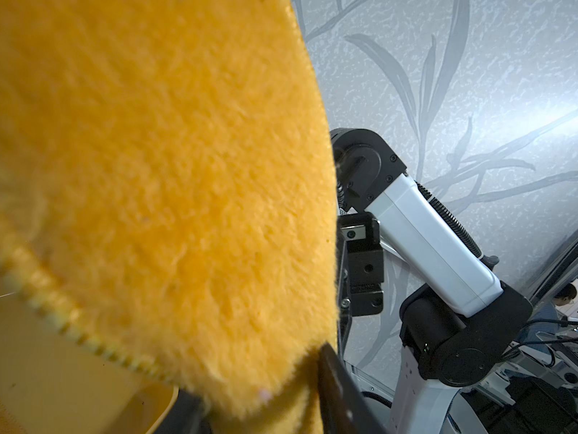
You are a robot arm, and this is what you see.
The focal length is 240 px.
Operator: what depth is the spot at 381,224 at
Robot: 24.6 centimetres
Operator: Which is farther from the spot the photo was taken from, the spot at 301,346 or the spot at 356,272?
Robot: the spot at 356,272
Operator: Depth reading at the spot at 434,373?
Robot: 29.2 centimetres
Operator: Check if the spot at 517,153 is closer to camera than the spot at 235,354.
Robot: no
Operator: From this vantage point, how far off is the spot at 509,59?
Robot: 54.0 centimetres
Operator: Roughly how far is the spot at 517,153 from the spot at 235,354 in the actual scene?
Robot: 75.9 centimetres
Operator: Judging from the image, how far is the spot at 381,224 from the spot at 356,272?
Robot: 8.3 centimetres
